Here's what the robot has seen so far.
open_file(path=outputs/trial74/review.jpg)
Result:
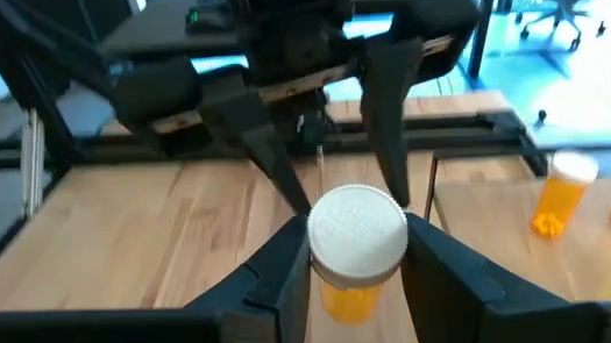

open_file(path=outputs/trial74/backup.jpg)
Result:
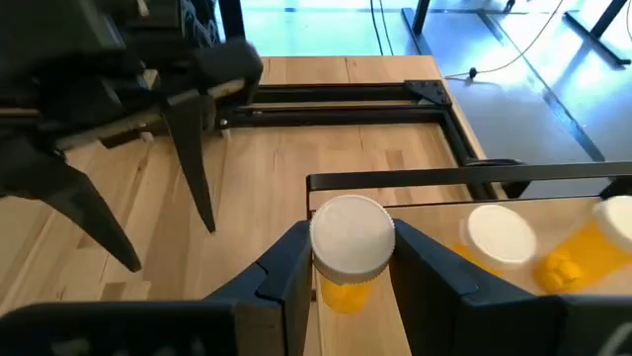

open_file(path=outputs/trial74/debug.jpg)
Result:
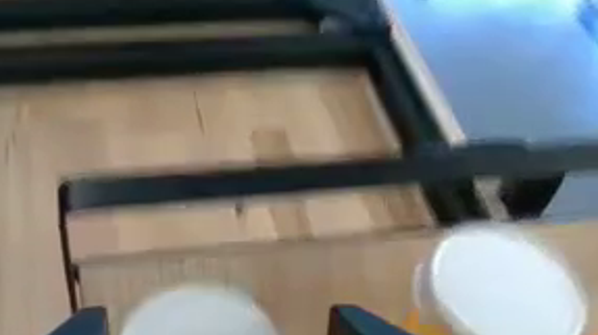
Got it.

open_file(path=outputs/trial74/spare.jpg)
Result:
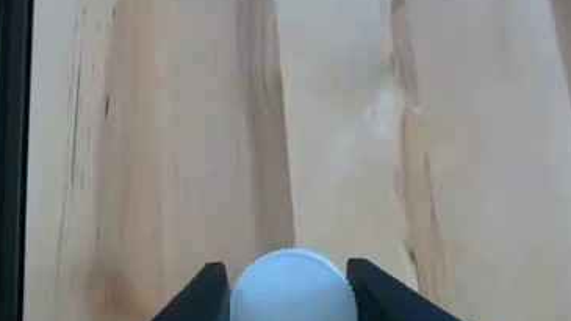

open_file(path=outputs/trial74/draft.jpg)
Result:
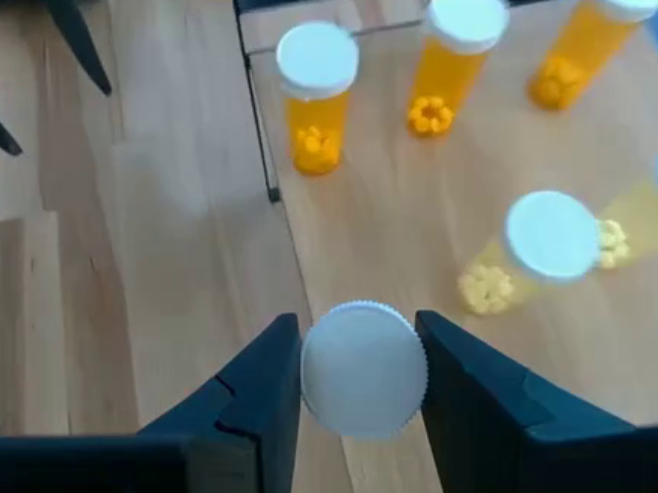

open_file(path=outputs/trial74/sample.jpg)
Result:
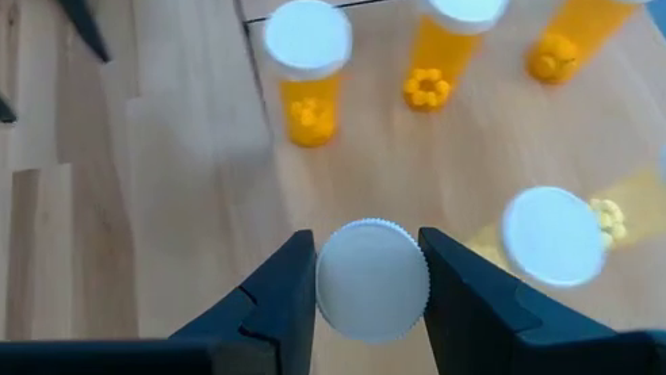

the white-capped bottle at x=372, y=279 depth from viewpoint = 0.095 meters
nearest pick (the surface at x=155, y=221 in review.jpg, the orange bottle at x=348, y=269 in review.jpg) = the orange bottle at x=348, y=269 in review.jpg
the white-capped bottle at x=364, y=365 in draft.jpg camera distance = 0.095 meters
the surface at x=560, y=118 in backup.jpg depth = 1.832 meters
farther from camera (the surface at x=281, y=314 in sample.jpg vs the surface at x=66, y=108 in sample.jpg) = the surface at x=66, y=108 in sample.jpg
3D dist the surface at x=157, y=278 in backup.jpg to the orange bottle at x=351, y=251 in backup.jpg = 0.295 meters
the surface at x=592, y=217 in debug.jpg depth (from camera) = 0.209 meters
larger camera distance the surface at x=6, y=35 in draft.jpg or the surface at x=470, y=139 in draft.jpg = the surface at x=6, y=35 in draft.jpg
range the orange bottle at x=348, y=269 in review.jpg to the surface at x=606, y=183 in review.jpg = 0.320 meters
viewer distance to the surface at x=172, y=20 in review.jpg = 1.003 meters
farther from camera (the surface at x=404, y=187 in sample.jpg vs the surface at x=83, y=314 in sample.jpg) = the surface at x=83, y=314 in sample.jpg
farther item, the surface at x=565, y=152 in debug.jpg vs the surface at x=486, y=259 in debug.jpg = the surface at x=565, y=152 in debug.jpg
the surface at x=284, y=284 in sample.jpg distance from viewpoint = 0.076 meters
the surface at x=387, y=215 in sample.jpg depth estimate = 0.176 meters
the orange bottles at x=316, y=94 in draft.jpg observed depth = 0.154 meters
